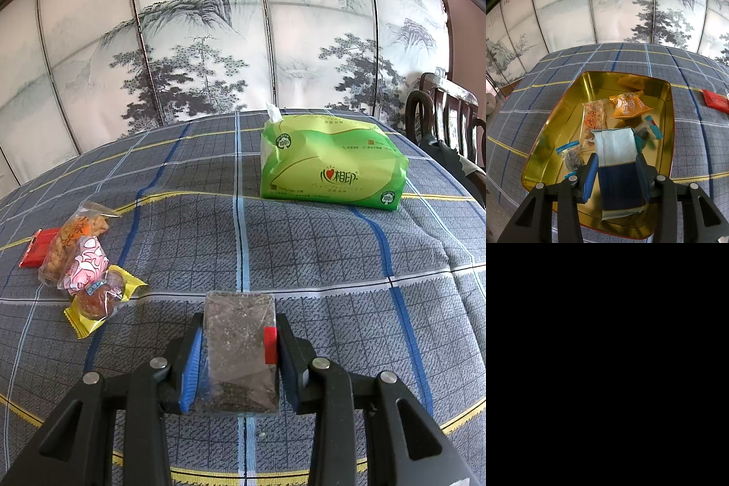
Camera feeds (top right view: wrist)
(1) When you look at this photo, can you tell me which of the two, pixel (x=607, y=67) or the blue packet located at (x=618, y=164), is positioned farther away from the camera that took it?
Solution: pixel (x=607, y=67)
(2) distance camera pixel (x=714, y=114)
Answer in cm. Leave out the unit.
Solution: 18.1
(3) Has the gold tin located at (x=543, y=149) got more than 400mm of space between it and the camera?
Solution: no
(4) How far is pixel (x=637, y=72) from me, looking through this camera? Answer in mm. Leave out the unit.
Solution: 288
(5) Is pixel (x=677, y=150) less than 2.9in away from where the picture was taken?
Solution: no
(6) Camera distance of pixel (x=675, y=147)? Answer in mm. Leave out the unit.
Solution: 159
